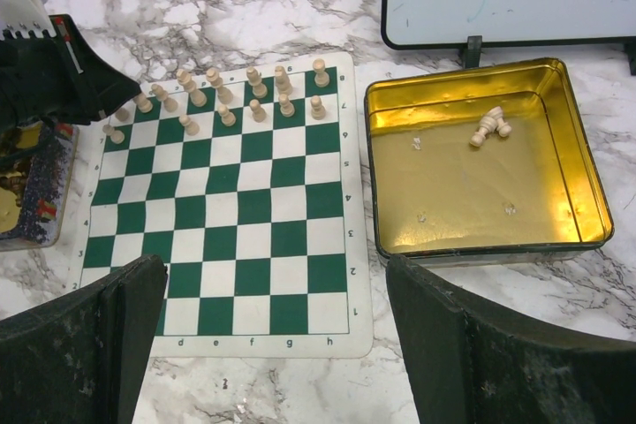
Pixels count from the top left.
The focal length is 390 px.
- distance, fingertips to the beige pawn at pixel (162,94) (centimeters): 37.2
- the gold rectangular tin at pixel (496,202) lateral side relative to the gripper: right
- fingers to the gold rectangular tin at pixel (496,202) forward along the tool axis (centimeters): 15.1
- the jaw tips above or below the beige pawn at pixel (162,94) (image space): below
